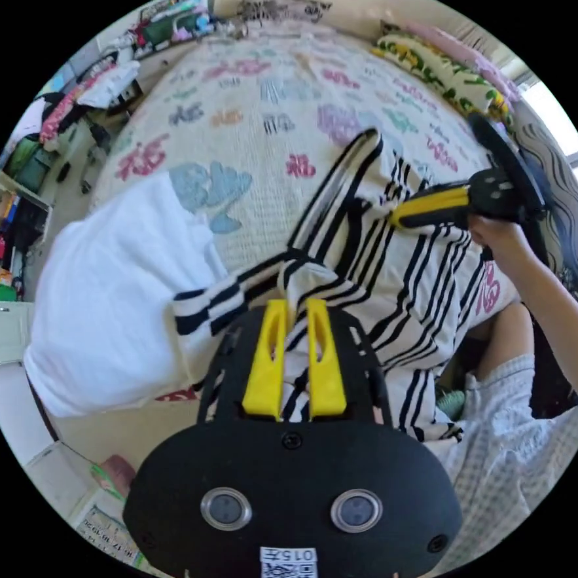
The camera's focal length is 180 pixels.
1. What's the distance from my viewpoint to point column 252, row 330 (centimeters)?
Depth: 9.3 cm.
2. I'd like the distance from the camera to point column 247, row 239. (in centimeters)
It's roughly 21.9 cm from the lens.
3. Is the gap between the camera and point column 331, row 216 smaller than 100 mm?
no
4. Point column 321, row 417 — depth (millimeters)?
Estimated at 58 mm.
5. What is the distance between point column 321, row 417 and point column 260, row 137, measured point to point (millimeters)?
I'd say 345 mm.
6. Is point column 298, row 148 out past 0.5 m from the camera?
no
